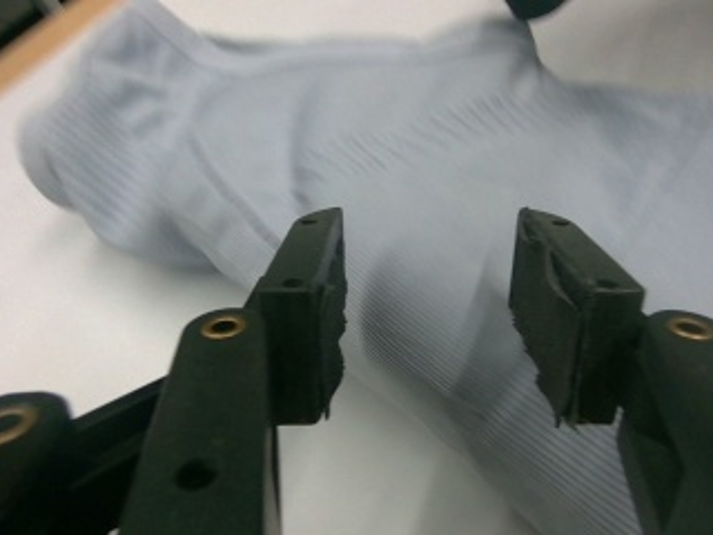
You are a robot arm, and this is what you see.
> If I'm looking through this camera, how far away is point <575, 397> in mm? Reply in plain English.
About 76 millimeters.
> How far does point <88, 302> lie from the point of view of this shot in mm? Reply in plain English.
Its depth is about 204 millimeters.
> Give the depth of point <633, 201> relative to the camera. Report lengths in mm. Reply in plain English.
It's 154 millimeters away.
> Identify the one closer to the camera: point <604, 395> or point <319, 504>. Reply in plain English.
Point <604, 395> is closest.
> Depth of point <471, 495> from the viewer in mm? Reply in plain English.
About 130 millimeters.
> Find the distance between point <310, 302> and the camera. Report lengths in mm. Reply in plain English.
Around 78 millimeters.
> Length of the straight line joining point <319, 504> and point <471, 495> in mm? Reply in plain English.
About 43 millimeters.
